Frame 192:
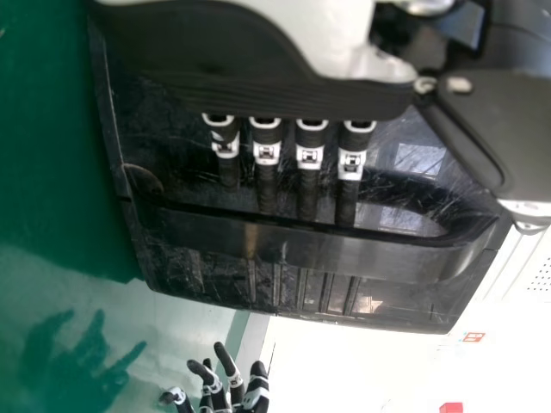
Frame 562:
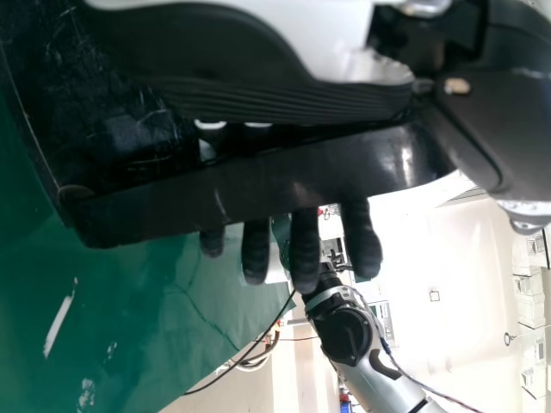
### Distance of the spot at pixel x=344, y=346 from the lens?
35.1 centimetres

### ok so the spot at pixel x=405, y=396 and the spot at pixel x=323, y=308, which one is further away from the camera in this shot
the spot at pixel x=323, y=308

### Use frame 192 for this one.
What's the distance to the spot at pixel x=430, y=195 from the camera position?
16.9 centimetres

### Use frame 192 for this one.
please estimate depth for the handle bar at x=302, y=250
17.6 centimetres

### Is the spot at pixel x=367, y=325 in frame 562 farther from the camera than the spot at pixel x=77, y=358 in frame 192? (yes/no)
yes

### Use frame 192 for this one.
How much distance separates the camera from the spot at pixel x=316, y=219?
18.2 centimetres

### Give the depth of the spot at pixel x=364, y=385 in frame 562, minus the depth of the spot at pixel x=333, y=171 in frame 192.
16.0 centimetres

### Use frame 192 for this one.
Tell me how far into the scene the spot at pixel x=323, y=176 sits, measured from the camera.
17.2 centimetres

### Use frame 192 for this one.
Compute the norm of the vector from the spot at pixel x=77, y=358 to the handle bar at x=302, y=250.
17.2 centimetres

